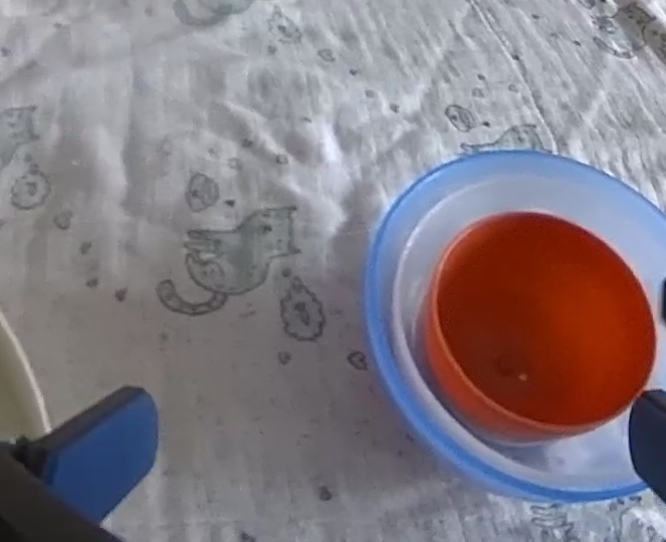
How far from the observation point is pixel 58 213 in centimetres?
23.0

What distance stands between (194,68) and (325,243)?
0.091 m

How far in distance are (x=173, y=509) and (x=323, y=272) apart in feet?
0.286

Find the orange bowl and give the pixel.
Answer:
(541, 333)

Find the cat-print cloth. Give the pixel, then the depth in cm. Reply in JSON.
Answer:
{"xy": [283, 24], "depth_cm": 29.5}

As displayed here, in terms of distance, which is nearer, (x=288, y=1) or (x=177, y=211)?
(x=177, y=211)

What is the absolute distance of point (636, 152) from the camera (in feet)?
0.928

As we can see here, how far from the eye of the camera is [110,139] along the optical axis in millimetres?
249

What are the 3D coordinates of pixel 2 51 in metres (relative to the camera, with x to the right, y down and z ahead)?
(-0.132, -0.084, 0.262)

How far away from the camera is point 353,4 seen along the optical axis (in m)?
0.309

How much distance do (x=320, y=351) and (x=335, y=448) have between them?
1.20 inches

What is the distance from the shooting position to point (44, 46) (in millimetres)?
266

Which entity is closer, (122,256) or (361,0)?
(122,256)

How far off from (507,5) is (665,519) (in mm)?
239

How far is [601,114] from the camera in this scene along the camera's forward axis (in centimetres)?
29.4

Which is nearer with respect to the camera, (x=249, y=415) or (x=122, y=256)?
(x=249, y=415)

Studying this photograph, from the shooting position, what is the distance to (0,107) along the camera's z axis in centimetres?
25.0

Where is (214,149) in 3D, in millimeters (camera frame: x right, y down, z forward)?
(-41, -42, 253)

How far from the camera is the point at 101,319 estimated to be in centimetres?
21.3
